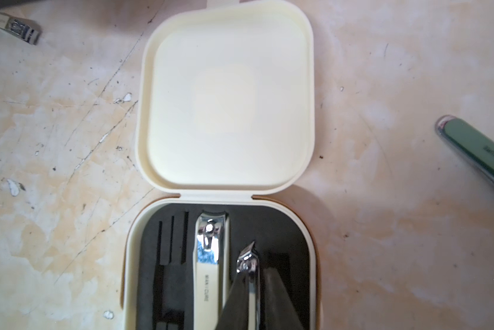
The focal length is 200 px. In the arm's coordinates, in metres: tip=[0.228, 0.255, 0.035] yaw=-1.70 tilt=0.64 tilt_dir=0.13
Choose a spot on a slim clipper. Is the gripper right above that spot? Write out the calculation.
Slim clipper: at (249, 270)
Going straight down, the gripper lands at: (259, 279)
Gap right in the image ≈ -0.005 m
Gap up in the image ≈ 0.004 m
Image right, in the arm's axes = (cos(yaw), sin(yaw)) = (cos(-1.70), sin(-1.70)) = (-0.129, -0.992)
Image up, in the arm's axes = (-sin(yaw), cos(yaw)) = (0.992, -0.129)
Move = gap right * image right + gap up * image up = -0.005 * (-0.129, -0.992) + 0.004 * (0.992, -0.129) = (0.005, 0.004) m
Goal = tip + move = (0.228, 0.255) + (0.005, 0.004) = (0.233, 0.259) m
Distance to move = sqrt(0.005^2 + 0.004^2) = 0.006 m
Lined up (within 0.02 m)? 0.006 < 0.02, so yes
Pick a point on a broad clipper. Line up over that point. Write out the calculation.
Broad clipper: at (209, 262)
Going straight down, the gripper lands at: (259, 279)
Gap right in the image ≈ -0.025 m
Gap up in the image ≈ 0.009 m
Image right, in the arm's axes = (cos(yaw), sin(yaw)) = (cos(-1.70), sin(-1.70)) = (-0.129, -0.992)
Image up, in the arm's axes = (-sin(yaw), cos(yaw)) = (0.992, -0.129)
Move = gap right * image right + gap up * image up = -0.025 * (-0.129, -0.992) + 0.009 * (0.992, -0.129) = (0.012, 0.024) m
Goal = tip + move = (0.228, 0.255) + (0.012, 0.024) = (0.240, 0.279) m
Distance to move = sqrt(0.012^2 + 0.024^2) = 0.027 m
Lined up before moving (within 0.02 m)? 0.027 >= 0.02, so no
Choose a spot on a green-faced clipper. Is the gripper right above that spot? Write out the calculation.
Green-faced clipper: at (487, 163)
Going straight down, the gripper lands at: (259, 279)
Gap right in the image ≈ 0.117 m
Gap up in the image ≈ 0.057 m
Image right, in the arm's axes = (cos(yaw), sin(yaw)) = (cos(-1.70), sin(-1.70)) = (-0.129, -0.992)
Image up, in the arm's axes = (-sin(yaw), cos(yaw)) = (0.992, -0.129)
Move = gap right * image right + gap up * image up = 0.117 * (-0.129, -0.992) + 0.057 * (0.992, -0.129) = (0.041, -0.123) m
Goal = tip + move = (0.228, 0.255) + (0.041, -0.123) = (0.269, 0.132) m
Distance to move = sqrt(0.041^2 + (-0.123)^2) = 0.130 m
Lined up (within 0.02 m)? 0.130 >= 0.02, so no
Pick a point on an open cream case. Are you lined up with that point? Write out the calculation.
Open cream case: at (227, 98)
Going straight down, the gripper lands at: (259, 279)
Gap right in the image ≈ -0.023 m
Gap up in the image ≈ 0.105 m
Image right, in the arm's axes = (cos(yaw), sin(yaw)) = (cos(-1.70), sin(-1.70)) = (-0.129, -0.992)
Image up, in the arm's axes = (-sin(yaw), cos(yaw)) = (0.992, -0.129)
Move = gap right * image right + gap up * image up = -0.023 * (-0.129, -0.992) + 0.105 * (0.992, -0.129) = (0.107, 0.009) m
Goal = tip + move = (0.228, 0.255) + (0.107, 0.009) = (0.335, 0.264) m
Distance to move = sqrt(0.107^2 + 0.009^2) = 0.107 m
Lined up (within 0.02 m)? 0.107 >= 0.02, so no
